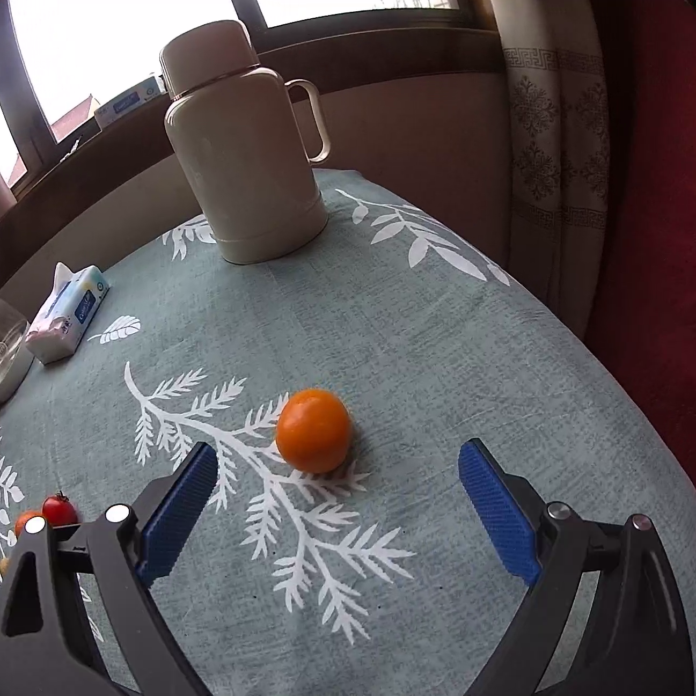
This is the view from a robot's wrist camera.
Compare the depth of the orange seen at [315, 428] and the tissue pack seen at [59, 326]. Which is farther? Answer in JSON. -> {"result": "tissue pack"}
